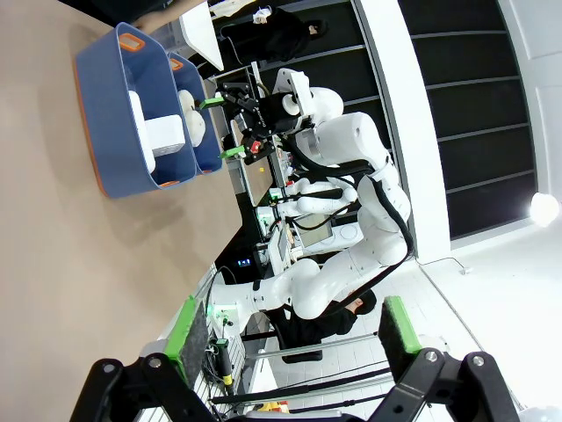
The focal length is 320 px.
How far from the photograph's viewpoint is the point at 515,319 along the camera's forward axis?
2.48 m

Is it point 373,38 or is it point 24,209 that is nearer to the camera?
point 24,209

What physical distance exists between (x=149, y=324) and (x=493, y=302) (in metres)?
3.59

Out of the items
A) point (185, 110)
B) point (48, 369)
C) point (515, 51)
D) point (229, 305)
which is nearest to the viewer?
point (48, 369)

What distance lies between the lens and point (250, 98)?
1.781ft

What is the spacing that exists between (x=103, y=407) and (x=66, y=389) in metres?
0.30

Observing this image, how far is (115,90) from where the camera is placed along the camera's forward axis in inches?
15.08

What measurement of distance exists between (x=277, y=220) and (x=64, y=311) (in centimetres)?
204.3

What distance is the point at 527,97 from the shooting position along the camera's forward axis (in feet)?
11.17

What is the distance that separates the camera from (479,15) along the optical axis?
324.0cm

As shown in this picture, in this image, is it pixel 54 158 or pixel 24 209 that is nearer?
pixel 24 209

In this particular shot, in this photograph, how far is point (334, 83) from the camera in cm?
419.5

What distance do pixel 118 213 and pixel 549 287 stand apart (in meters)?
4.05

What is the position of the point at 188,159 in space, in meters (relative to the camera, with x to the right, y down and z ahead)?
(-0.179, -0.109, 0.593)

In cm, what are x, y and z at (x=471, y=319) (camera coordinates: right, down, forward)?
(198.9, 107.9, 277.7)

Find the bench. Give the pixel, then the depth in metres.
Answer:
(53,238), 0.313 metres

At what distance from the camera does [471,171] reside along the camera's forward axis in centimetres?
395.6

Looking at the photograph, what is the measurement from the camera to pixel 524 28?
9.249ft
